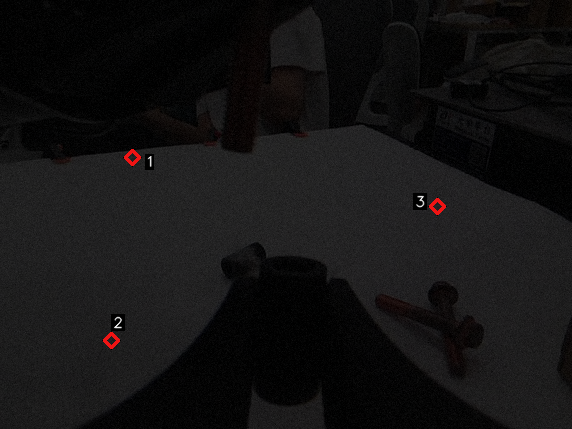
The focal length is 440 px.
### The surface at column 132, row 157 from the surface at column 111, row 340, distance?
0.357 m

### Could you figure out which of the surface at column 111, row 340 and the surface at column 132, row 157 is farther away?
the surface at column 132, row 157

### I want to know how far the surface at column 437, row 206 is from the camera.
0.457 m

